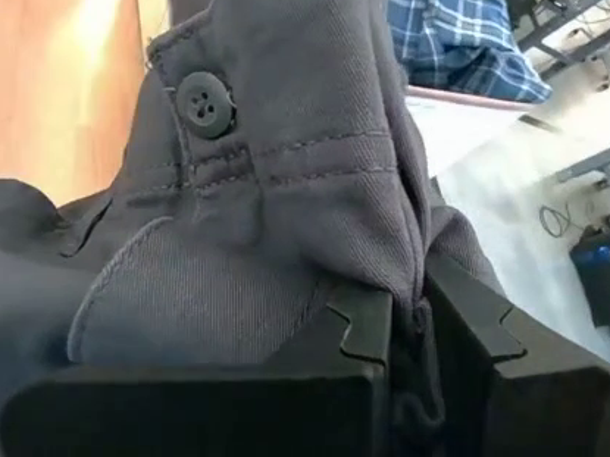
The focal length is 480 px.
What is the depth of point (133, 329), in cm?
9.7
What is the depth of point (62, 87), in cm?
40.3
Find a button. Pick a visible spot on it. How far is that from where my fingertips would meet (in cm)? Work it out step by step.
Where the fingertips would meet: pixel (394, 271), depth ≈ 10.9 cm
Button: pixel (206, 105), depth ≈ 10.7 cm
Forward = object depth - fingertip depth = 10.7 - 10.9 = -0.2 cm
Right of the fingertips ≈ -4.3 cm
Down from the fingertips ≈ -3.8 cm
Straight-line distance = sqrt(forward^2 + right^2 + down^2) = sqrt((-0.2)^2 + (-4.3)^2 + (-3.8)^2) = 5.7 cm
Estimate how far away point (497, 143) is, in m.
2.942
